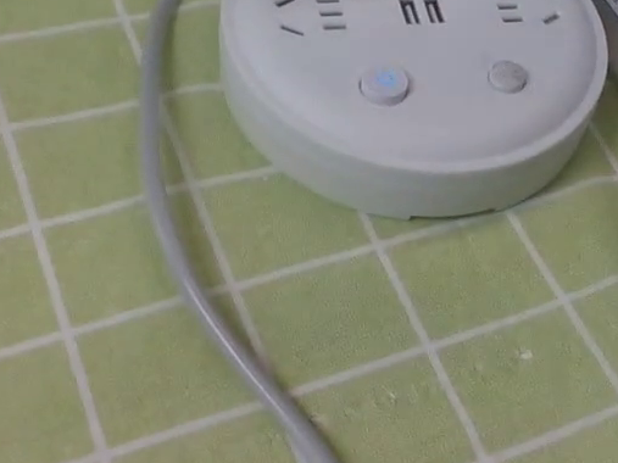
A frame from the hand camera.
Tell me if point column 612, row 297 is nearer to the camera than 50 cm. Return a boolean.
true
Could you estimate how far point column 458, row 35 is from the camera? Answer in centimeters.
36.3
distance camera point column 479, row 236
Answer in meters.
0.355
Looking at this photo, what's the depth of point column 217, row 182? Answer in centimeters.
36.0
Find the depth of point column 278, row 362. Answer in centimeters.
32.6
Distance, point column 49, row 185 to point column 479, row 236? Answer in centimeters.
13.5
